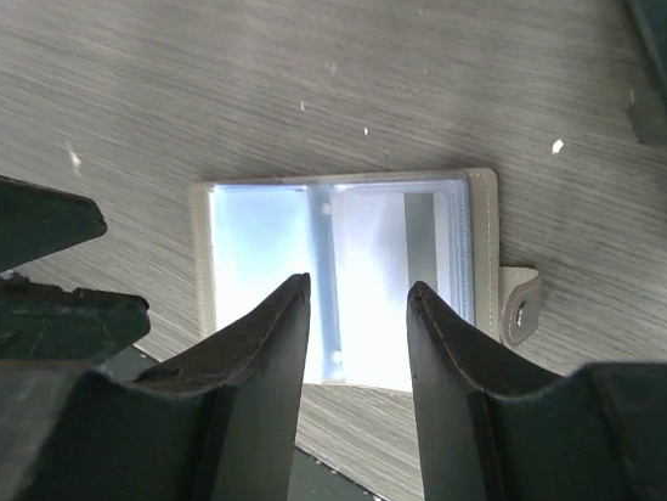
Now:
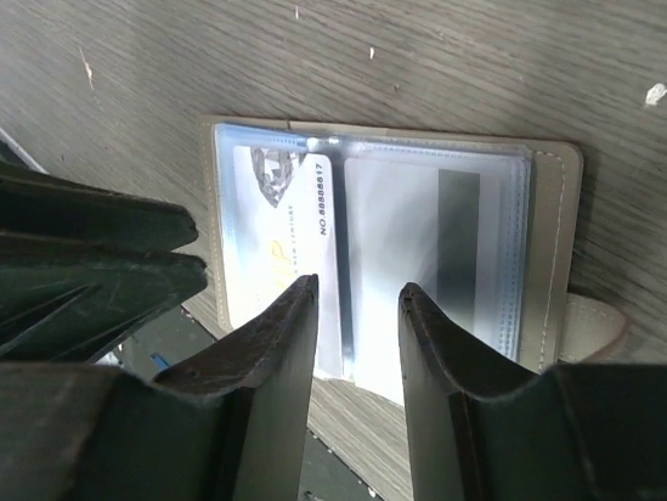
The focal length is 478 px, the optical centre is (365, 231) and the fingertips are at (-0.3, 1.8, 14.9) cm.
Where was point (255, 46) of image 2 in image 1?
[264, 131]
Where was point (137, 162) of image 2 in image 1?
[126, 236]
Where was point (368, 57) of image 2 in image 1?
[363, 134]
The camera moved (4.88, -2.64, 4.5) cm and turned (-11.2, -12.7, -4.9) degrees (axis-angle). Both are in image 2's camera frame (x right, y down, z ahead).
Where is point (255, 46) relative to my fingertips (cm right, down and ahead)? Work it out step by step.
Same point in image 1: (264, 131)
Lens distortion: small
Without the rotation = (264, 131) rotated by (11.2, 12.7, 4.9) degrees = (382, 27)
Shift in x = 382 - 255 = 127 px
Pixels from centre = 382 - 365 = 17 px
Depth = (focal length * move right - pixels from centre * move ahead) / shift = (478 * 4.88 - 17 * 4.5) / 127 = (2332.64 - 76.5) / 127 = 2256.14 / 127 = 17.8 cm
Right of the camera = (x - centre x) * depth / focal length = (255 - 365) * 17.8 / 478 = -4.1 cm
Down from the camera = (y - centre y) * depth / focal length = (46 - 231) * 17.8 / 478 = -6.9 cm
From the fingertips = (right, down, depth) - fingertips = (-4.1, -6.9, 17.8) - (-0.3, 1.8, 14.9) = (-3.8, -8.7, 2.9) cm
Between the fingers? no
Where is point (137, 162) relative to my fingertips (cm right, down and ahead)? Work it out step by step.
Same point in image 1: (126, 236)
Lens distortion: small
Without the rotation = (126, 236) rotated by (11.2, 12.7, 4.9) degrees = (248, 130)
Shift in x = 248 - 137 = 111 px
Pixels from centre = 248 - 365 = -117 px
Depth = (focal length * move right - pixels from centre * move ahead) / shift = (478 * 4.88 - (-117) * 4.5) / 111 = (2332.64 - (-526.5)) / 111 = 2859.14 / 111 = 25.8 cm
Right of the camera = (x - centre x) * depth / focal length = (137 - 365) * 25.8 / 478 = -12.3 cm
Down from the camera = (y - centre y) * depth / focal length = (162 - 231) * 25.8 / 478 = -3.7 cm
From the fingertips = (right, down, depth) - fingertips = (-12.3, -3.7, 25.8) - (-0.3, 1.8, 14.9) = (-12.0, -5.5, 10.9) cm
Between the fingers? no
